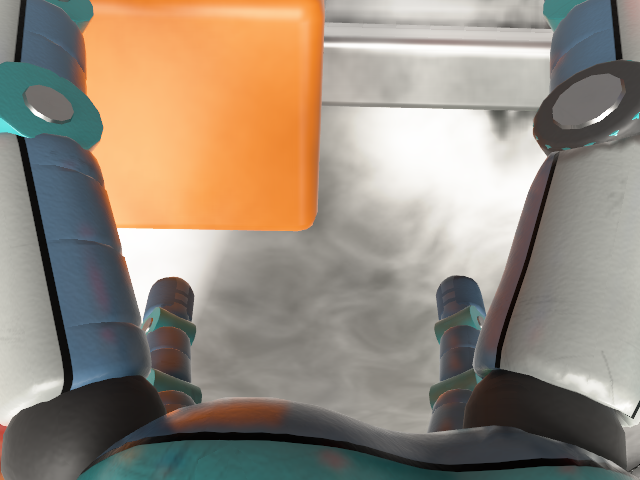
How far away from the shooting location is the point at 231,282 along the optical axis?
30.5cm

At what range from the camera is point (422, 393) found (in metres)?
0.425

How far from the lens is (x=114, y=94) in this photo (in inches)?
5.22

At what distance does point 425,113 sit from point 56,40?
6.96 inches

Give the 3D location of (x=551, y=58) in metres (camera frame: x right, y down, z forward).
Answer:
(0.038, -0.030, 0.073)

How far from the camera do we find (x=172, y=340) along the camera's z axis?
0.132 metres

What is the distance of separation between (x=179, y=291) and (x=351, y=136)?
0.390ft

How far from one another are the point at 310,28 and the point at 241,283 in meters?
0.211

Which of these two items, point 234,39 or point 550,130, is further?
point 234,39

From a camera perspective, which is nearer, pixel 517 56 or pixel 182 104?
pixel 182 104

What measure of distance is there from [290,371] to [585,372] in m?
0.368

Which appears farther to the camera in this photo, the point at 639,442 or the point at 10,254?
the point at 639,442

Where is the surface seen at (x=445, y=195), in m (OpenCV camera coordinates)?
(0.071, -0.025, 0.252)

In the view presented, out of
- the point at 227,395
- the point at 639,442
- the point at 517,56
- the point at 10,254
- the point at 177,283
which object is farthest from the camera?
the point at 639,442

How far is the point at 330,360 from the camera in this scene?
380 millimetres

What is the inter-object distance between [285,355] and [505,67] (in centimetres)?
27.6

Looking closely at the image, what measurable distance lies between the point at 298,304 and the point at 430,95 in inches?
7.26

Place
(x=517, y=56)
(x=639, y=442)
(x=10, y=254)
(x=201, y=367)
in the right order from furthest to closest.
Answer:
(x=639, y=442) > (x=201, y=367) > (x=517, y=56) > (x=10, y=254)

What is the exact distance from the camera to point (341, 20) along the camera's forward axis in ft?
0.606

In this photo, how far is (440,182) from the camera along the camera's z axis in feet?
0.804

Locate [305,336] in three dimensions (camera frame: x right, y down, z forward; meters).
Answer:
(-0.012, 0.077, 0.353)

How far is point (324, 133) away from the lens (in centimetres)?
22.3

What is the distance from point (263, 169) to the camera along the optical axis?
152mm
